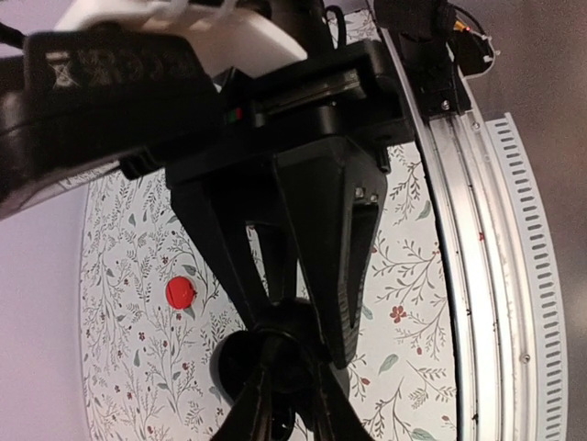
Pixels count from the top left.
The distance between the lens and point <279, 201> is 5.4 inches.
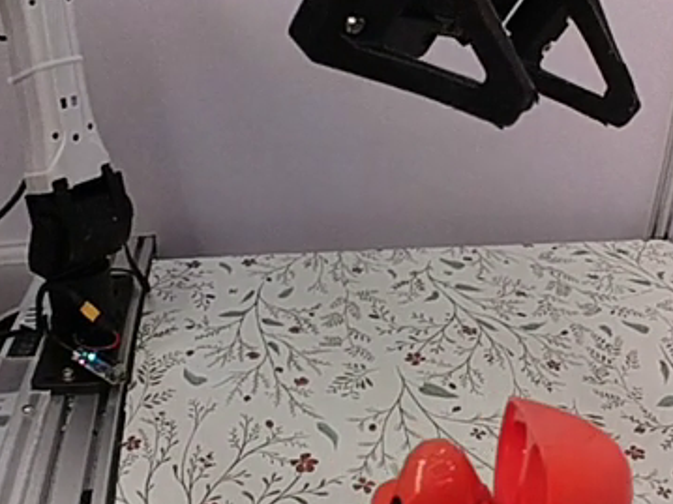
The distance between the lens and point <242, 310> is 24.7 inches.
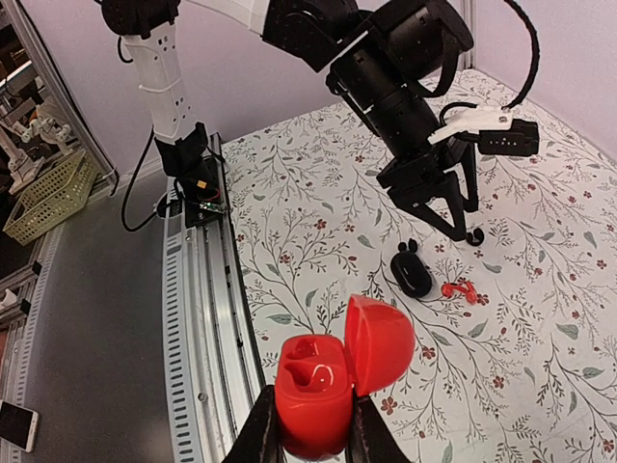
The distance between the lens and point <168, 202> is 24.6 inches.
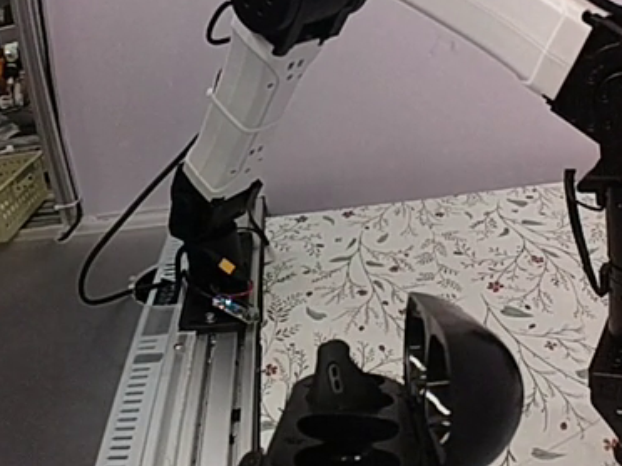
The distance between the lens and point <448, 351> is 3.7 inches.
